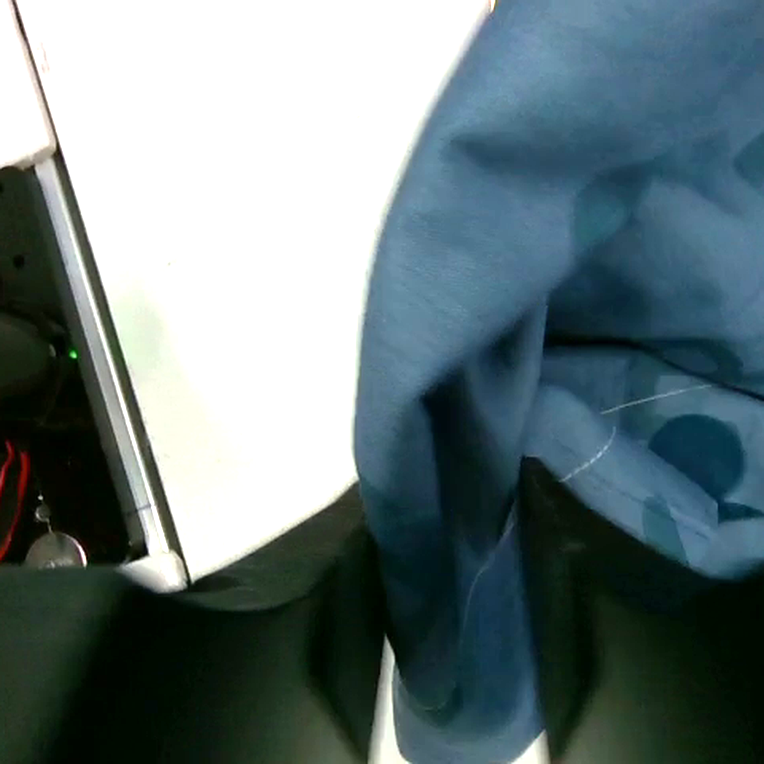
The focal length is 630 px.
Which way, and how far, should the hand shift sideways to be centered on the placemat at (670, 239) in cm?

right: 6.6 centimeters

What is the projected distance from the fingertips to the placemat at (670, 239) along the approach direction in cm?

8.0 centimeters

